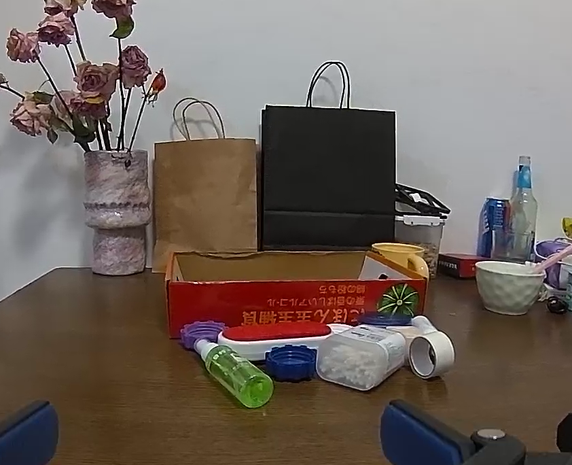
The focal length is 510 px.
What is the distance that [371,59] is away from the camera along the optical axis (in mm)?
1043

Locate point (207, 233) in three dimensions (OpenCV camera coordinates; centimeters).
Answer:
(-15.2, 0.1, 97.8)

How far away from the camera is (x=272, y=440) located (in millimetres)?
366

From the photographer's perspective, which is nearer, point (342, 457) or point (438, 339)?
point (342, 457)

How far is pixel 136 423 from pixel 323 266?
521mm

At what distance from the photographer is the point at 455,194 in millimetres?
1096

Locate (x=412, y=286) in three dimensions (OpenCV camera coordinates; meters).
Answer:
(0.163, 0.067, 0.637)

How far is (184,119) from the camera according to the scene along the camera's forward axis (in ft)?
3.354

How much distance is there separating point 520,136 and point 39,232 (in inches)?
43.96

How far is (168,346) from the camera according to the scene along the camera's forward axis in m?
0.563

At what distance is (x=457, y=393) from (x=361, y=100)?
2.416 feet

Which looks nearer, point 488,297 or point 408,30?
point 488,297

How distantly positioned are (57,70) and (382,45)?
27.56 inches

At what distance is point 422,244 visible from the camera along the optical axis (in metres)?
0.995

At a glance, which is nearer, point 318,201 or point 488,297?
point 488,297

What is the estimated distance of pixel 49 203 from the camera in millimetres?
1019

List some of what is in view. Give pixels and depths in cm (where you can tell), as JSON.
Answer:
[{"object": "clear white container", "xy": [360, 360]}, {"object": "red-and-white brush", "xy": [272, 336], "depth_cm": 52.3}, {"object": "green bottle", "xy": [234, 375], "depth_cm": 43.2}, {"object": "tape roll", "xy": [431, 357], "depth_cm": 49.1}, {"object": "wooden table", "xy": [102, 391], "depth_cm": 43.3}, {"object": "blue lid", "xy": [292, 364], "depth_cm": 47.7}]

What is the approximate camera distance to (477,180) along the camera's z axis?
1095 millimetres
